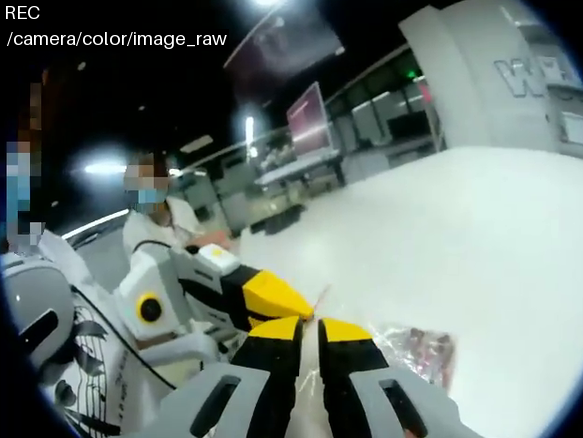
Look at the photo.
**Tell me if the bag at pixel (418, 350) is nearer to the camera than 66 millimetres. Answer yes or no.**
no

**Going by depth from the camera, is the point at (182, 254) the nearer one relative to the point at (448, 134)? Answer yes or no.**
yes

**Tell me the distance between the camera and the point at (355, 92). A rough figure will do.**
About 3342 millimetres from the camera.

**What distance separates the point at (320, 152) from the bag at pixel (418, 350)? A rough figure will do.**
About 649 millimetres, straight-line.

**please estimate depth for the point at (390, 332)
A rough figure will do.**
The camera is 132 millimetres from the point at (390, 332).

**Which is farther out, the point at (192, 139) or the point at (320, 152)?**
The point at (192, 139).

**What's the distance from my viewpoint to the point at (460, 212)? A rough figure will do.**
243 millimetres.

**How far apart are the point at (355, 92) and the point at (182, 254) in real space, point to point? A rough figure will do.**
Straight line: 4377 millimetres.

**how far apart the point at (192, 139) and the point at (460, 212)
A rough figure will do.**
About 4158 millimetres apart.

